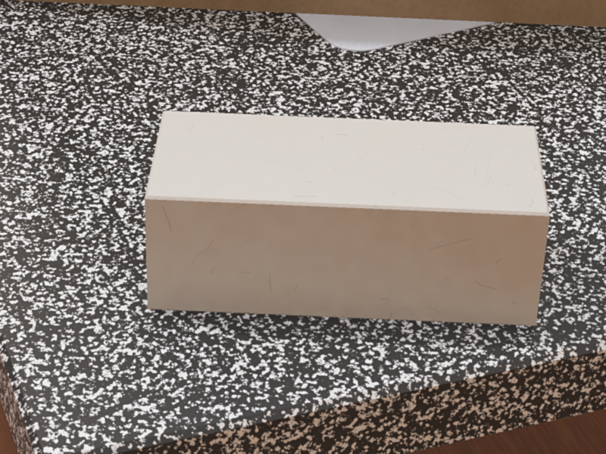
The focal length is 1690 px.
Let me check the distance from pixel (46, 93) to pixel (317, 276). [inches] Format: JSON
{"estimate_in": 7.2}
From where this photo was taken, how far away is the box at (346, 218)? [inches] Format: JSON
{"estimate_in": 20.9}
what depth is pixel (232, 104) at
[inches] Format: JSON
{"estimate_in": 26.4}
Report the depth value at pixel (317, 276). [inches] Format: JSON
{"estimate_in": 21.4}
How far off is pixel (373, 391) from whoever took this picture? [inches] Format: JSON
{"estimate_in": 20.5}
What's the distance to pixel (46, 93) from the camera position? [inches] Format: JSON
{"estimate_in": 26.5}
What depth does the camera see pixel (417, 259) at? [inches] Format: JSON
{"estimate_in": 21.2}
